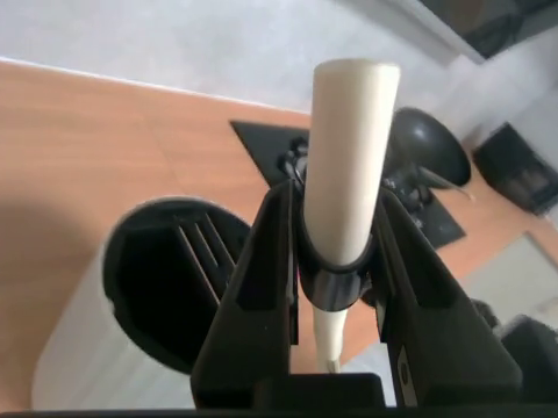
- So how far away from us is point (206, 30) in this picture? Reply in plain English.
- Its depth is about 65.3 cm.
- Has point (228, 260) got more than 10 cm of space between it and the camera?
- Yes
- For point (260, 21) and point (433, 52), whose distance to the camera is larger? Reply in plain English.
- Point (433, 52) is more distant.
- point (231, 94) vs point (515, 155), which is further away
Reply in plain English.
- Point (515, 155) is farther.
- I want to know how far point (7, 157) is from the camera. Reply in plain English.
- Depth: 41.5 cm.
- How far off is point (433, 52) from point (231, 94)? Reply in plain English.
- About 58.5 cm apart.
